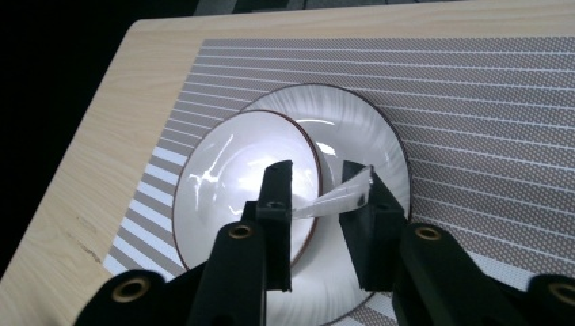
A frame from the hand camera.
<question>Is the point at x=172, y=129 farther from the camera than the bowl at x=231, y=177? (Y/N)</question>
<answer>Y</answer>
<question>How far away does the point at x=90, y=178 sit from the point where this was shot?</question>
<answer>408 mm</answer>
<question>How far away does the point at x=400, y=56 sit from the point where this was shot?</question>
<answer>241 mm</answer>
